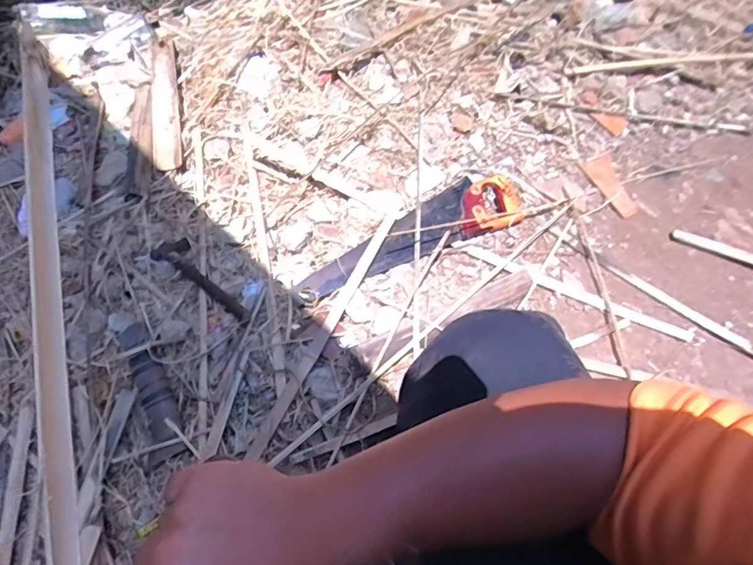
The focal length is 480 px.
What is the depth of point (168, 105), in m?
1.037
